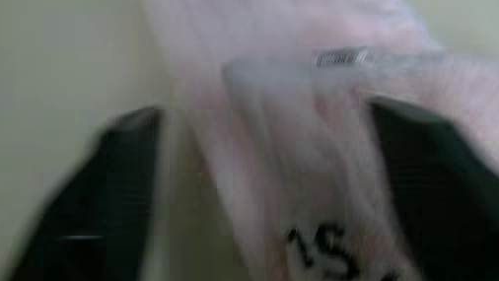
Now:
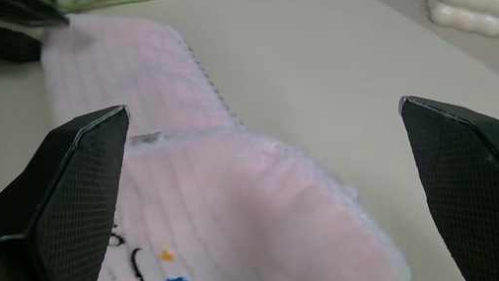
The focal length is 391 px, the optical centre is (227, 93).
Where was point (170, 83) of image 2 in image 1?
out of view
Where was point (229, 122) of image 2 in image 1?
[438, 43]
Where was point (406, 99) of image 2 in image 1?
on the gripper
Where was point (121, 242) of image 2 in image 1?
[334, 265]
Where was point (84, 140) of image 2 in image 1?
on the gripper
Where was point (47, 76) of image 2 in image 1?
out of view
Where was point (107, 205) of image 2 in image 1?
on the gripper
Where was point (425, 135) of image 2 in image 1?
on the gripper
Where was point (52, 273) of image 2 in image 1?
on the gripper
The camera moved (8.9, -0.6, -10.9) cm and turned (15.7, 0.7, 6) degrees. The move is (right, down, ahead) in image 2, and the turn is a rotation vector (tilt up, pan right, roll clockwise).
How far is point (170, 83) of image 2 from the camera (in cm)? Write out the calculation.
Match in image 1: out of view, so can't triangulate
Depth: about 31.0 cm
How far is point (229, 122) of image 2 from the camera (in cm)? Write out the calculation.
Match in image 1: (438, 43)
Lens distortion: small
Without the rotation = (438, 43) rotated by (-15.7, -0.7, -6) degrees = (430, 129)
Shift in x = 430 - 229 = 201 px
Pixels from centre = 430 - 227 = 203 px
Depth = (focal length * move right - pixels from centre * move ahead) / shift = (391 * 8.9 - 203 * (-10.9)) / 201 = (3479.9 - (-2212.7)) / 201 = 5692.6 / 201 = 28.3 cm
